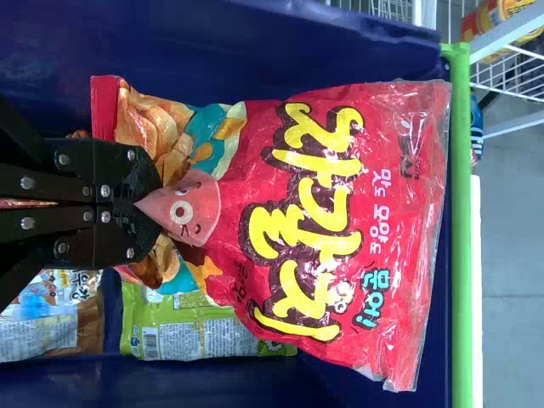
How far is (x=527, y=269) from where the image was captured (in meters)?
1.41

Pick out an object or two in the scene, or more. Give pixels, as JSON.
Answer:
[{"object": "bag", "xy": [314, 220]}, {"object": "crate", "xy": [461, 254]}]
